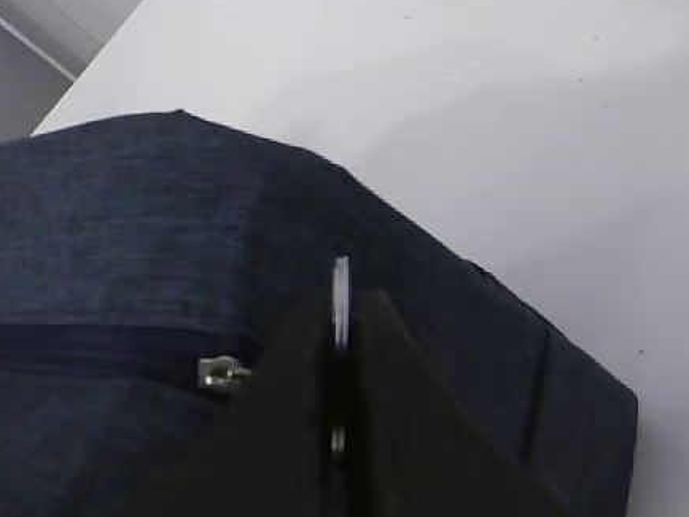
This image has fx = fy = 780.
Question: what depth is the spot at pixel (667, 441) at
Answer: From where the picture was taken, the spot at pixel (667, 441) is about 25.9 cm away.

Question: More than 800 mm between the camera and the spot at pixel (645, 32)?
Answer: No

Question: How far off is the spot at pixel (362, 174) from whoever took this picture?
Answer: The camera sees the spot at pixel (362, 174) at a depth of 44.0 cm.

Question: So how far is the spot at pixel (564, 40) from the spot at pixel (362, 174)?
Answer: The direct distance between the spot at pixel (564, 40) and the spot at pixel (362, 174) works out to 13.0 cm.

